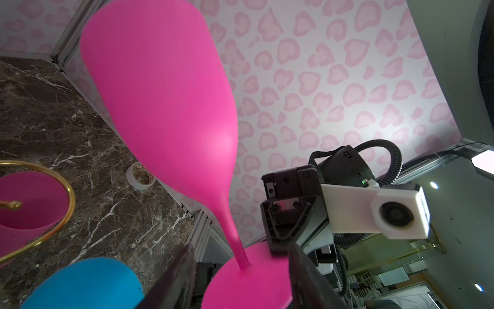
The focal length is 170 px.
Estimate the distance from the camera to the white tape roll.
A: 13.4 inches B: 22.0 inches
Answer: B
